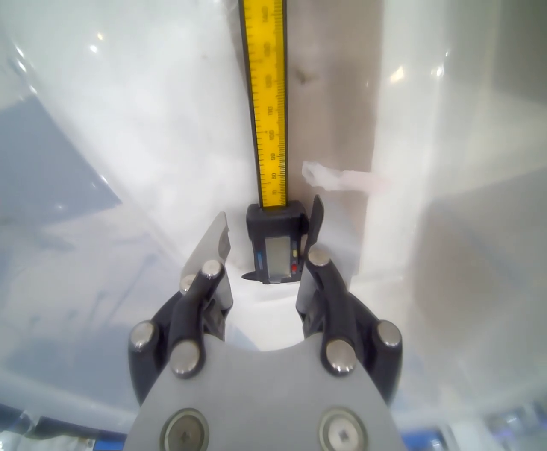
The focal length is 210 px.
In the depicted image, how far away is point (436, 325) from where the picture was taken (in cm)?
14.5

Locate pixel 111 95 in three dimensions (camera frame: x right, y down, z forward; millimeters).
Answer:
(-69, -54, 87)

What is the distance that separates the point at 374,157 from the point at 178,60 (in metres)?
0.101

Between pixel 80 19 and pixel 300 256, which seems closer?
pixel 80 19

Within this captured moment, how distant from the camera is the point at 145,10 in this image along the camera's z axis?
69 millimetres

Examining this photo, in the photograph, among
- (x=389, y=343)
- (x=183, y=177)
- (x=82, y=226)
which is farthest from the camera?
(x=82, y=226)

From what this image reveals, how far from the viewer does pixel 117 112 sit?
9.2 cm

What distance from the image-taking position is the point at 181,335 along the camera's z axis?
63 mm

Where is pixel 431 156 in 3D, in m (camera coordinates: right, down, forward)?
(0.089, -0.033, 0.106)

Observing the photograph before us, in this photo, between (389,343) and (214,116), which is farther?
(214,116)

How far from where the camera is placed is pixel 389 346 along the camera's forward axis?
0.061 meters

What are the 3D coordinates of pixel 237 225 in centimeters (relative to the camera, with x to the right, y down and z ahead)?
(-2.0, 0.5, 13.5)

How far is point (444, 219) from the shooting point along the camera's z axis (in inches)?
5.24

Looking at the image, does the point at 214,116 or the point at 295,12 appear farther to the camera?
the point at 214,116

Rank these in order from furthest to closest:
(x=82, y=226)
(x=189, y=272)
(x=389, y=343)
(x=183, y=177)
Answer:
(x=82, y=226) → (x=183, y=177) → (x=189, y=272) → (x=389, y=343)

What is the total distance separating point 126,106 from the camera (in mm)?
90

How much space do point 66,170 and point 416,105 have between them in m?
0.183

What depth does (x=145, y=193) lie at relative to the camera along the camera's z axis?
11.9cm

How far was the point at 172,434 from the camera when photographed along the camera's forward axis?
0.043 metres

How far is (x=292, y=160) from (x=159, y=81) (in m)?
0.068

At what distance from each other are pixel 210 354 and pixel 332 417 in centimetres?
3.6

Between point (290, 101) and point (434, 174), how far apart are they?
9.3 centimetres

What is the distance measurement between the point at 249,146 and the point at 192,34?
48 millimetres
